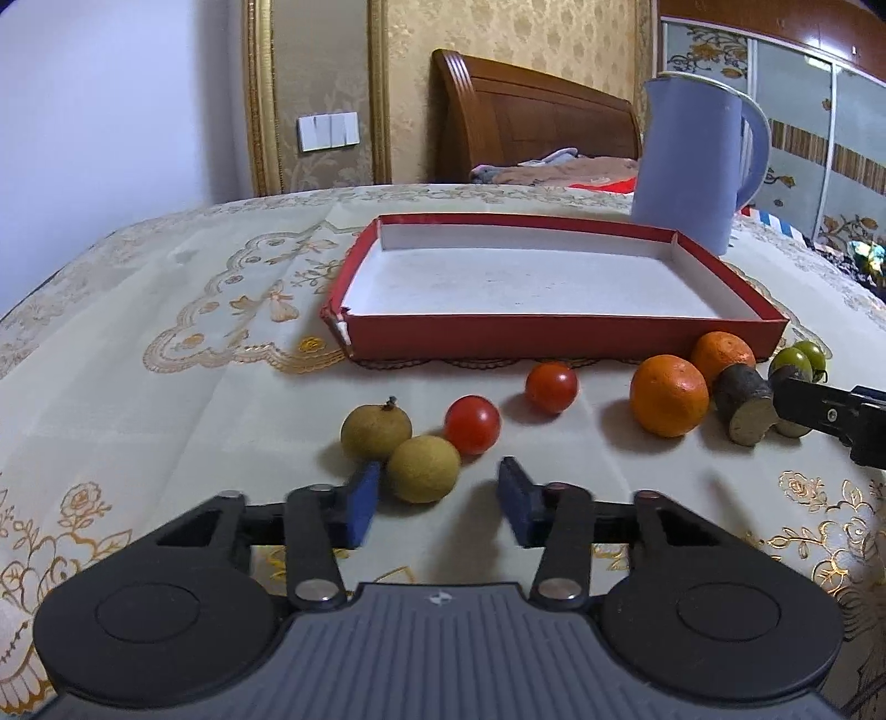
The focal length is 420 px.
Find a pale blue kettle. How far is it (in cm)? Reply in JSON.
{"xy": [690, 188], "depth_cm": 40.5}
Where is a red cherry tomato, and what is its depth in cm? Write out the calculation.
Position in the image: (472, 426)
Opposite edges: (452, 405), (493, 444)
Span in pixels = √((493 − 452)² + (444 − 405)²) = 57 px
Real span ≈ 2.5 cm
Distance from the camera = focal length × real span / span in pixels = 420 × 2.5 / 57 = 18.4 cm
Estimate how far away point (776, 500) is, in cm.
14.4
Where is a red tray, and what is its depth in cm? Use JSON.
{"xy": [487, 286], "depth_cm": 31.9}
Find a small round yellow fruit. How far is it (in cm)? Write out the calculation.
Position in the image: (422, 468)
Opposite edges: (423, 435), (423, 503)
Span in pixels = 503 − 435 = 68 px
Real span ≈ 2.6 cm
Distance from the camera = focal length × real span / span in pixels = 420 × 2.6 / 68 = 16.1 cm
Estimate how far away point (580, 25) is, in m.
1.472
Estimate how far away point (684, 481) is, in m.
0.163
